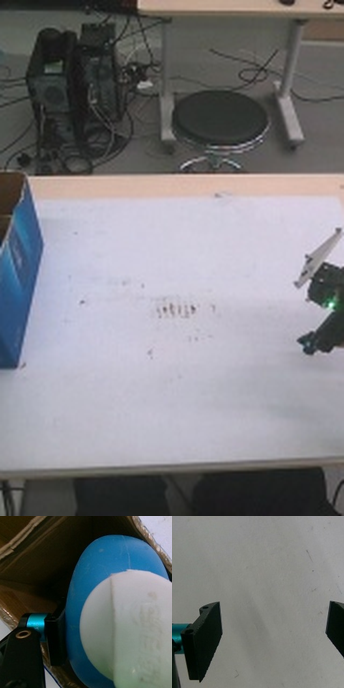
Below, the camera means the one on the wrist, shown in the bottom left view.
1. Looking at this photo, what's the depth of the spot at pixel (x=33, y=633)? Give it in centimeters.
8 centimeters
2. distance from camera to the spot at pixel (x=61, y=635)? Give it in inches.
3 inches
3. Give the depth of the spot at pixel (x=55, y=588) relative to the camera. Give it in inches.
10 inches
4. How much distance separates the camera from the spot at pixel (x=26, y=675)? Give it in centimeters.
5 centimeters
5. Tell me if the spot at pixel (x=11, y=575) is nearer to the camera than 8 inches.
yes
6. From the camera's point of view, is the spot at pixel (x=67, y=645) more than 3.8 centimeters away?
yes
